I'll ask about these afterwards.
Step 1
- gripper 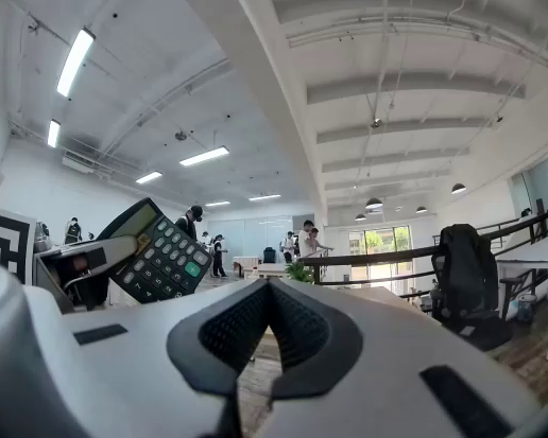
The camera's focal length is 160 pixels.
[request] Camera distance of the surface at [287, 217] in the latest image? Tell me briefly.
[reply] Somewhere near 7.07 m.
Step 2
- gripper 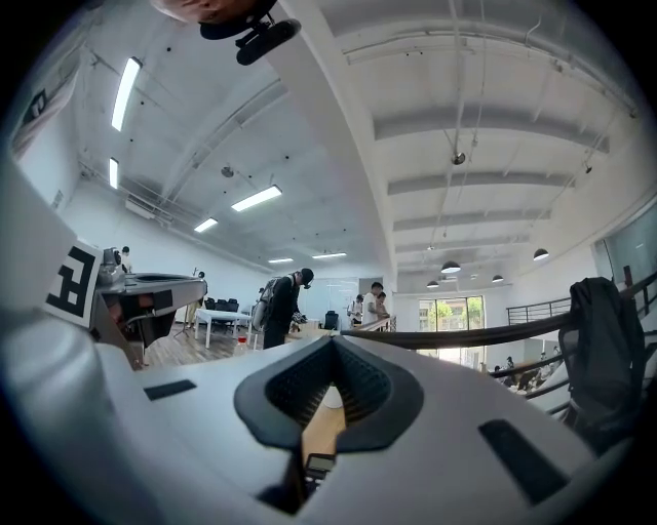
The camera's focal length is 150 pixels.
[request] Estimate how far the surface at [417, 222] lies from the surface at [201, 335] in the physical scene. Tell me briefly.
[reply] Best guess: 7.19 m.
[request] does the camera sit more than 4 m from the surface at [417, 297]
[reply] yes
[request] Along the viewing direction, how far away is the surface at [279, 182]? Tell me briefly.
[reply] Somewhere near 3.28 m.
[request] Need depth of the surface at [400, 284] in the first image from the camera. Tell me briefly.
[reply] Somewhere near 6.96 m.
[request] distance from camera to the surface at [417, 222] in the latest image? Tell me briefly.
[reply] About 4.35 m.
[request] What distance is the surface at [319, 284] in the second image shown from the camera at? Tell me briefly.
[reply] About 6.67 m from the camera.
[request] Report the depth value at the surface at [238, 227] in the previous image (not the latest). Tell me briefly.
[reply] It's 7.37 m away.
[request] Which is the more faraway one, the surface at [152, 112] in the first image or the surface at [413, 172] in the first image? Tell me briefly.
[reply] The more distant is the surface at [413, 172] in the first image.
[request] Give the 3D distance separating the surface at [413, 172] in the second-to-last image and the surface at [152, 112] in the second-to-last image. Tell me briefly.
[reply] Estimated: 8.74 m.
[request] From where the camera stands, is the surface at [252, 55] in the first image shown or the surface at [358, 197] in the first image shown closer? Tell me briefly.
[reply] The surface at [252, 55] in the first image shown, it seems.
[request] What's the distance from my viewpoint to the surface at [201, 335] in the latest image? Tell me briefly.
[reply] Looks like 3.38 m.
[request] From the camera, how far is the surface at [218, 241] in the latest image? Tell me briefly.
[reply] Somewhere near 5.24 m.
